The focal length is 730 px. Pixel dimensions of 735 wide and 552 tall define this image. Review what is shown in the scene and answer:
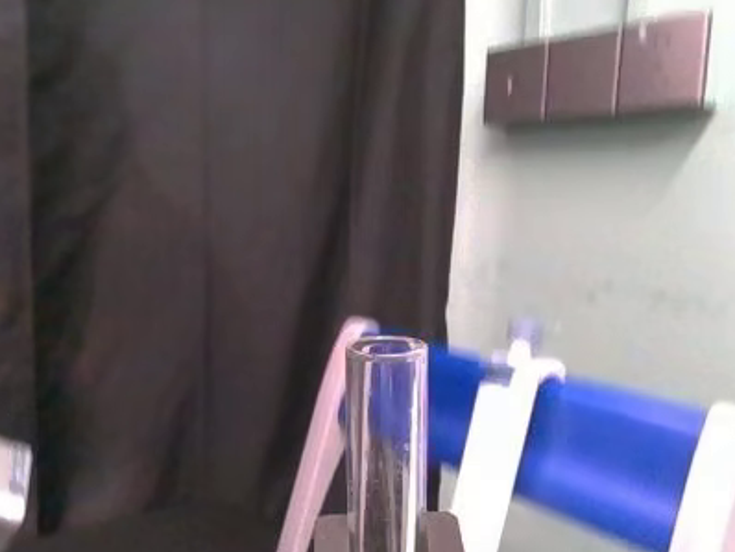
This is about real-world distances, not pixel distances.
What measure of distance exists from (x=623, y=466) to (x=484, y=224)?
0.590 meters

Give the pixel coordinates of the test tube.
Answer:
(386, 471)

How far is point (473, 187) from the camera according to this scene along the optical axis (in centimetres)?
93.5

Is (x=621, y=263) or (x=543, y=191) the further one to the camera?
(x=543, y=191)

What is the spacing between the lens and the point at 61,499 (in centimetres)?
76.7

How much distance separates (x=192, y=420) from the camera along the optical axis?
0.844 m

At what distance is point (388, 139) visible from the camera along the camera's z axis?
0.891 meters

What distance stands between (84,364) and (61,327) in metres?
0.049

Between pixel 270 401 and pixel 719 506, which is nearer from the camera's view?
pixel 719 506

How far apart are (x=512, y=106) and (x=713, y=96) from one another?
218 mm

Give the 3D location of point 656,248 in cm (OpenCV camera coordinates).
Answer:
(29.7, -2.8, 76.4)

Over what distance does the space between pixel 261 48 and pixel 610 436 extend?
60.4 centimetres

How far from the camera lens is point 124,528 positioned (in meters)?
0.769

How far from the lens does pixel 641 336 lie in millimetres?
779

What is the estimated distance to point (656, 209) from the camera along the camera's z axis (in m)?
0.764

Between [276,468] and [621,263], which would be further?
[276,468]

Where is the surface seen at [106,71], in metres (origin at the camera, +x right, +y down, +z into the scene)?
(-0.263, -0.206, 0.724)

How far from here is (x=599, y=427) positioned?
371mm
